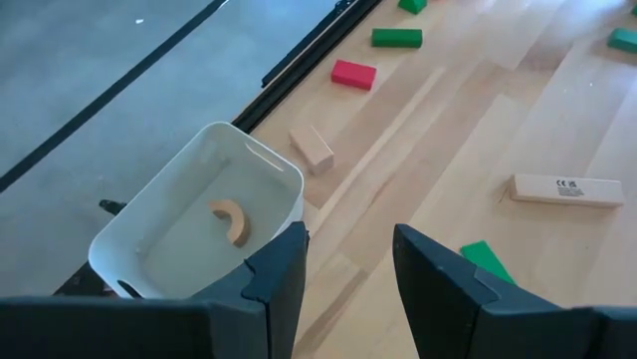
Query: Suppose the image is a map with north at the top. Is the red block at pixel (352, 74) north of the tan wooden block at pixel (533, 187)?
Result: yes
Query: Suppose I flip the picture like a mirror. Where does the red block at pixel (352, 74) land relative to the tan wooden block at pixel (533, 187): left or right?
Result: right
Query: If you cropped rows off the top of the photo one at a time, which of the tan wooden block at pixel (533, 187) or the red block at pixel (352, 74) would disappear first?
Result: the red block
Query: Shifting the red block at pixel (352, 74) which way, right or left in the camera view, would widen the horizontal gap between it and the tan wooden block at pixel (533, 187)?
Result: left
